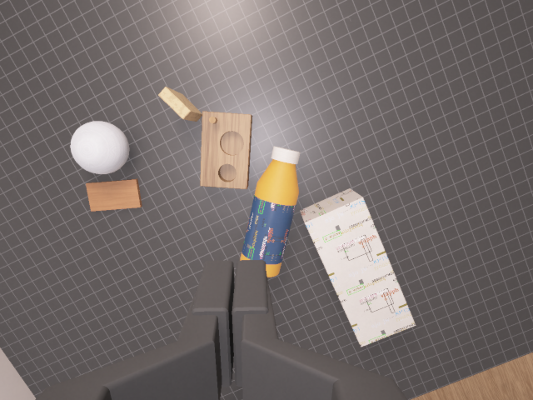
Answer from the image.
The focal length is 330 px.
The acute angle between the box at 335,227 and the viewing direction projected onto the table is 28 degrees.
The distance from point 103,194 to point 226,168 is 15.1 cm.
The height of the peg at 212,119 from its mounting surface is 1.3 cm.
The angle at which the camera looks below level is 79 degrees.
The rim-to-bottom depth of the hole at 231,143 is 0.8 cm.
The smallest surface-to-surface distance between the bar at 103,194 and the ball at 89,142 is 1.7 cm.
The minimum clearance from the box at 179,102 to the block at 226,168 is 0.4 cm.
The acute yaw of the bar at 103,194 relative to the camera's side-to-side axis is 5 degrees.
